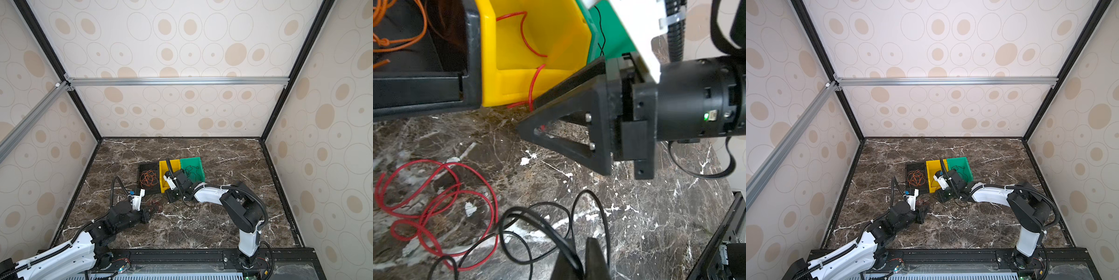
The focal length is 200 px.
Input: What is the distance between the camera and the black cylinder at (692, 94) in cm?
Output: ~12.3 centimetres
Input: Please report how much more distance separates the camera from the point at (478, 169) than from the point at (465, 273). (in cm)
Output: ~2.9 centimetres
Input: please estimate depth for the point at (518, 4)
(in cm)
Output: ~28.0 centimetres
